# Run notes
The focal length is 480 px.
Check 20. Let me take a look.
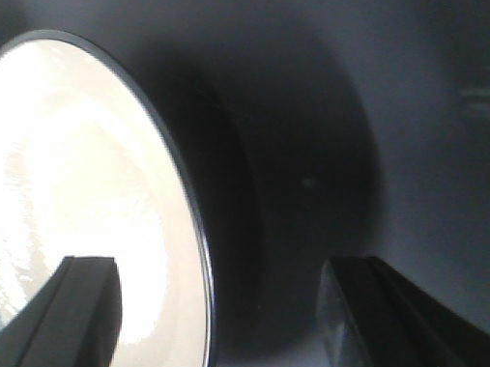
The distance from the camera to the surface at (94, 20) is 0.266 meters.
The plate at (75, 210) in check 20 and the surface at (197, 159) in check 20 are 0.083 meters apart.
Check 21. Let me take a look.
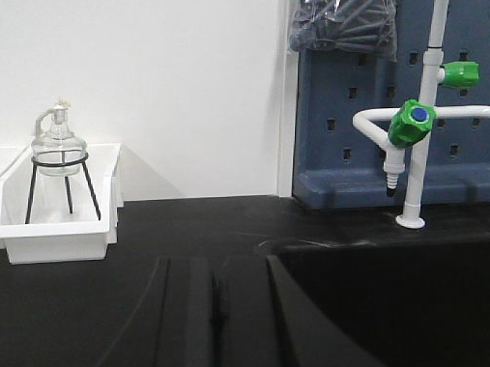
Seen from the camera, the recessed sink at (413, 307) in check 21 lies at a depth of 0.773 meters.
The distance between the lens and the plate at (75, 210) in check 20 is 0.267 meters.
